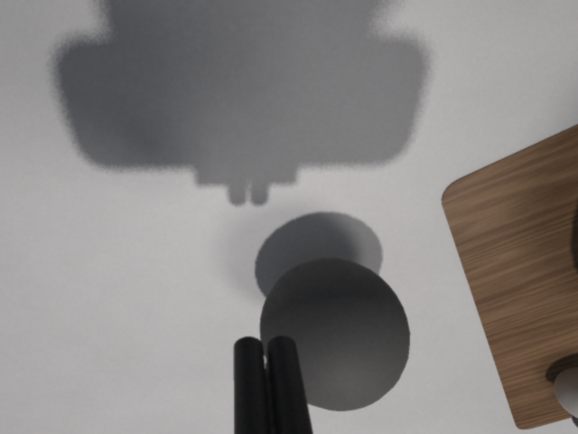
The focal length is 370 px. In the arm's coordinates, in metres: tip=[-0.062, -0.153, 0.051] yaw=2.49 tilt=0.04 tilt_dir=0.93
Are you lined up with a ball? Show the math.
Ball: pixel (340, 331)
Spot straight below the gripper: (251, 224)
Error right in the picture ≈ 0.027 m
Error up in the picture ≈ -0.011 m
Picture right, in the arm's axes = (cos(yaw), sin(yaw)) = (cos(2.49), sin(2.49)) = (-0.795, 0.606)
Picture up, in the arm's axes = (-sin(yaw), cos(yaw)) = (-0.606, -0.795)
Move = error right × picture right + error up × picture up = 0.027 × (-0.795, 0.606) + (-0.011) × (-0.606, -0.795) = (-0.015, 0.025) m
Goal = tip + move = (-0.062, -0.153) + (-0.015, 0.025) = (-0.077, -0.128) m
Length of the move = √((-0.015)² + 0.025²) = 0.029 m
Lined up (within 0.02 m)? 0.029 ≥ 0.02, so no
